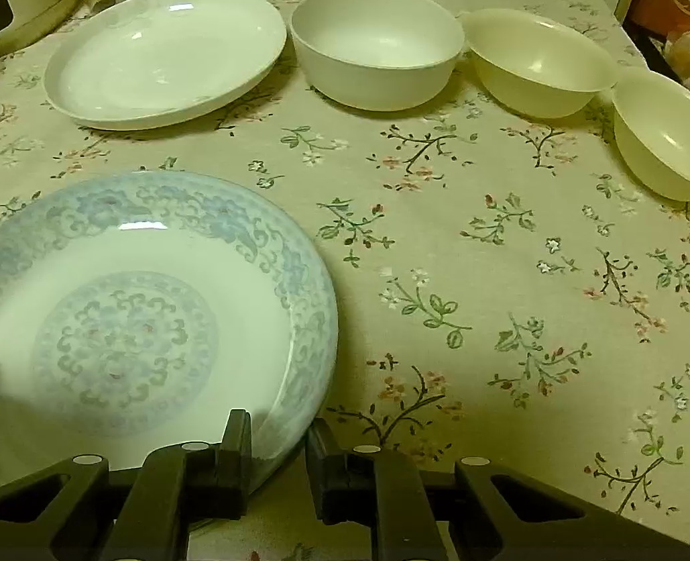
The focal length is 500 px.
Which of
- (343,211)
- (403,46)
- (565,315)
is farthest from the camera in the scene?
(403,46)

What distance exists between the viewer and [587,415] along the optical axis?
209 mm

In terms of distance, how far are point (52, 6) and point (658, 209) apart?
521 millimetres

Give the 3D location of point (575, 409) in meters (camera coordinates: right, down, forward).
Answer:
(0.109, 0.058, 0.210)

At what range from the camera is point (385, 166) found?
0.283 meters

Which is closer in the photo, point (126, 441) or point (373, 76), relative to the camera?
point (126, 441)

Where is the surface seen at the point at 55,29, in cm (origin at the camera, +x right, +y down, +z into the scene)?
(-26.4, -24.5, 37.1)

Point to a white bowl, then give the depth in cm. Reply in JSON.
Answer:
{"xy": [377, 45], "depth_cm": 33.8}

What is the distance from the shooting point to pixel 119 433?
16.0cm

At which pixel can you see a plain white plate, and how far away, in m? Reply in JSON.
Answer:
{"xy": [166, 56], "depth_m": 0.332}

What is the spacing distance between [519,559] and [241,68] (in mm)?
336

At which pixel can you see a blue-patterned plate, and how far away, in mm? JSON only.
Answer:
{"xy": [126, 317], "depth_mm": 185}

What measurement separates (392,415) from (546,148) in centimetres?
20.9

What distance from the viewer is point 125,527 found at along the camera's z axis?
0.196 feet

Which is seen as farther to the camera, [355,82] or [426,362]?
[355,82]

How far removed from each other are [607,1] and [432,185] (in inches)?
19.05

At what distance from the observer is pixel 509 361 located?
22.2 centimetres

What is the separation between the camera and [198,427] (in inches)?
6.43

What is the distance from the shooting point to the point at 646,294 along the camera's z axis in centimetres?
24.9

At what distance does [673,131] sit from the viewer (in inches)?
12.15
